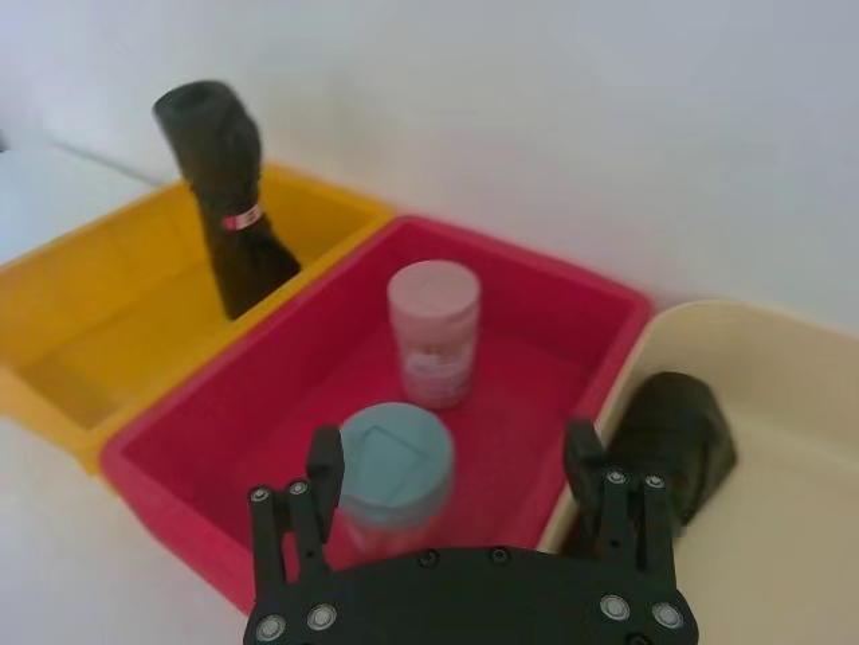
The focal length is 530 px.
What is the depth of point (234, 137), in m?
0.293
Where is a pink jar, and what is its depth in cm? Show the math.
Position in the image: (434, 294)
Opposite edges: (395, 334), (475, 334)
Size in pixels = 475 − 395 = 80 px
True size ≈ 4.5 cm
Depth = focal length × true size ÷ size in pixels = 530 × 4.5 ÷ 80 = 29.8 cm
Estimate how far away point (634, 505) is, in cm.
14.4
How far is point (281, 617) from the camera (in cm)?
10.0
